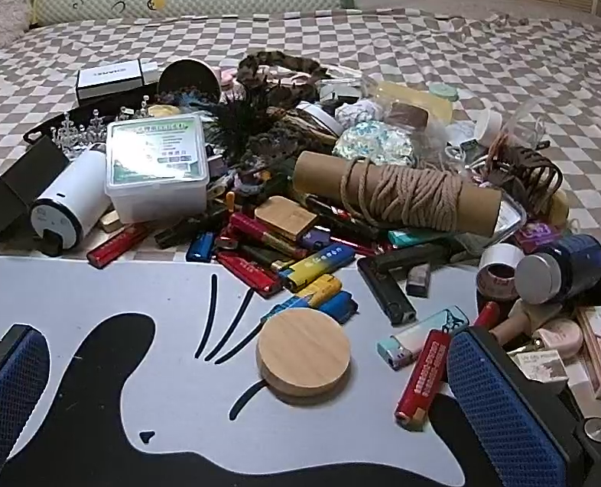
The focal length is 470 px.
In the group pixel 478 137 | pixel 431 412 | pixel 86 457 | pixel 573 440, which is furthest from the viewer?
pixel 478 137

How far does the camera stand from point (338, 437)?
0.299 meters

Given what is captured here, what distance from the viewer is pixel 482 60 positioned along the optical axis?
34.77 inches

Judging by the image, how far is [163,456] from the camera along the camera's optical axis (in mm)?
279

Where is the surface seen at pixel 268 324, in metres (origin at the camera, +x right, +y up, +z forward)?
(-0.023, -0.059, 0.341)

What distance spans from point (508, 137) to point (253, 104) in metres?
0.298

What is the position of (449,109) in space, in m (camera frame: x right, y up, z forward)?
(0.216, 0.185, 0.630)

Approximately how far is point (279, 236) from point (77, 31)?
3.173ft

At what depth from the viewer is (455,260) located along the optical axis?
44.1 cm

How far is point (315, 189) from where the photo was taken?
1.494 ft

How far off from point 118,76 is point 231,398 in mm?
590

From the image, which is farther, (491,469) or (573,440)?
(491,469)

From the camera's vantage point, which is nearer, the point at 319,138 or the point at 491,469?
the point at 491,469

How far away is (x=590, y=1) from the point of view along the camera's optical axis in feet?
4.063

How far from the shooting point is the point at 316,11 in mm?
1077

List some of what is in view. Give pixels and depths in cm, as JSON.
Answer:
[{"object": "cat mat", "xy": [109, 402], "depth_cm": 30.8}, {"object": "lid", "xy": [306, 354], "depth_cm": 32.9}]

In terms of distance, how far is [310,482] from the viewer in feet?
0.888

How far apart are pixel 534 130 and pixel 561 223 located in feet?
0.622
